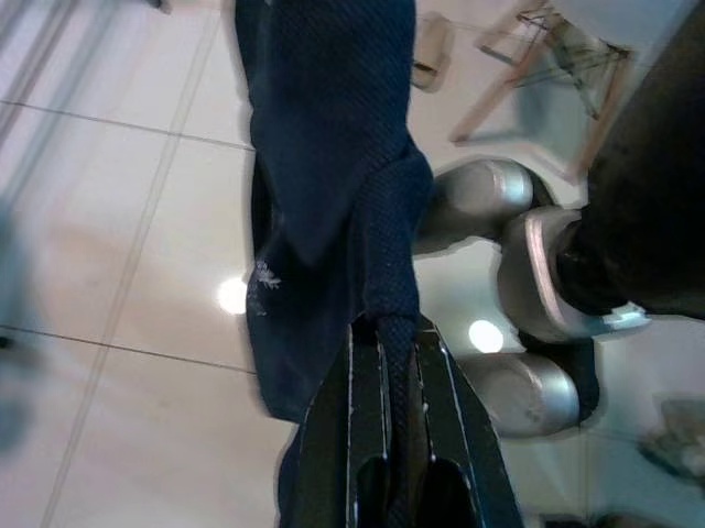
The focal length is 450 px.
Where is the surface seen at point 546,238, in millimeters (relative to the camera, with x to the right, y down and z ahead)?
(158, -21, 359)

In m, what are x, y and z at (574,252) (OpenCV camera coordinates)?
(0.161, -0.008, 0.319)

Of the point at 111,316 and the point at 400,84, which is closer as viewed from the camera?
the point at 400,84

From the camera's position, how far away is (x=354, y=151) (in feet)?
0.332

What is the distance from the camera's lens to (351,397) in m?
0.075

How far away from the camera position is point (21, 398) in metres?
0.938

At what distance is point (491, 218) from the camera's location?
0.446 metres

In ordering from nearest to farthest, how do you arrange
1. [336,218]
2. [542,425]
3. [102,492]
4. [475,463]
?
[475,463] → [336,218] → [542,425] → [102,492]

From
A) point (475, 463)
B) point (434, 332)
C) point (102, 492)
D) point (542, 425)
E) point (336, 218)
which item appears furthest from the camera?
point (102, 492)

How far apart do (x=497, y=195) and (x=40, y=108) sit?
1.205m

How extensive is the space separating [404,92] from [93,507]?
1.113 metres

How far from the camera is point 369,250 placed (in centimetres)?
9.4

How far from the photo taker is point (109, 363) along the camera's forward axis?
38.53 inches

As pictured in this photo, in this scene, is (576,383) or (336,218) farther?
(576,383)

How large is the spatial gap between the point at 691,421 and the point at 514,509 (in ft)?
4.123

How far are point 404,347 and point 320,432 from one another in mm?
23

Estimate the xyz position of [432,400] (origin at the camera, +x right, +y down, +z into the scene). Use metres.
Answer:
(0.013, 0.023, 0.073)

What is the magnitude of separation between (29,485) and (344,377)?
1140mm

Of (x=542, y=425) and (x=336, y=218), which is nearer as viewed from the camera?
(x=336, y=218)

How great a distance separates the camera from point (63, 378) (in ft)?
3.143

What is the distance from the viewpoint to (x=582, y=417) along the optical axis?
1.293 feet

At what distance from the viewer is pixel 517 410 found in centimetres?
40.1

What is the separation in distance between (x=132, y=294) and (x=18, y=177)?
1.335 ft
